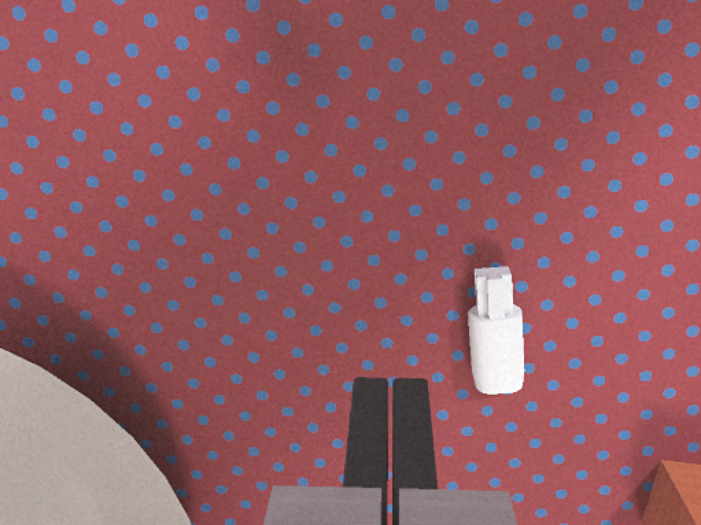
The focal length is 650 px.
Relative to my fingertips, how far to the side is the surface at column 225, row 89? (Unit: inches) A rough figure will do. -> 2 in left
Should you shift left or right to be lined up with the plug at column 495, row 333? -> right
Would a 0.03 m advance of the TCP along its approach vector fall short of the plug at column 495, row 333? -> yep
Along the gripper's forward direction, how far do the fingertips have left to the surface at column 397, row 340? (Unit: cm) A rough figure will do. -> 8 cm
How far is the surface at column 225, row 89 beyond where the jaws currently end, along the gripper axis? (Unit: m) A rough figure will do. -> 0.07 m
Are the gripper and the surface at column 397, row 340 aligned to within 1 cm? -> nope
